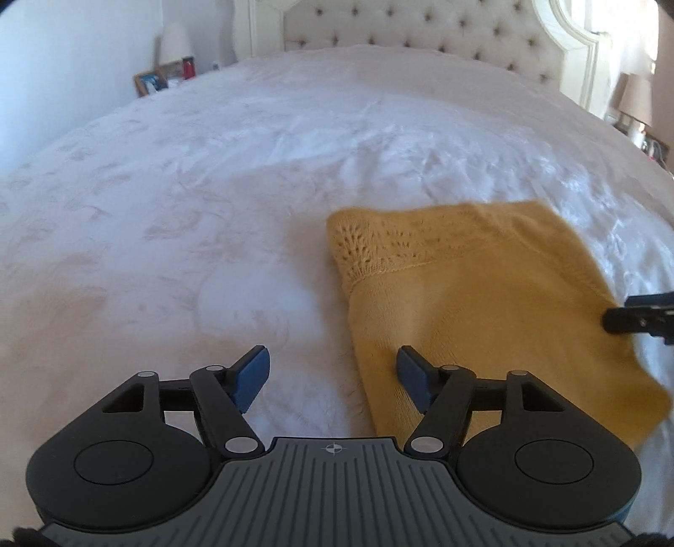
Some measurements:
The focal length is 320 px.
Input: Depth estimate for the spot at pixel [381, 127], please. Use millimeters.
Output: 489 millimeters
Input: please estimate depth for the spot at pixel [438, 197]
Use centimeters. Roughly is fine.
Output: 32 centimeters
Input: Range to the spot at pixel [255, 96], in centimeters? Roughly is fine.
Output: 65 centimeters
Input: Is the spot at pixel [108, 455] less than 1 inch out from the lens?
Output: no
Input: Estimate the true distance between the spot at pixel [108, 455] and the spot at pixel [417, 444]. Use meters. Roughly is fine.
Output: 0.07 meters
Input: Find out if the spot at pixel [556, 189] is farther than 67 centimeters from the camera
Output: no
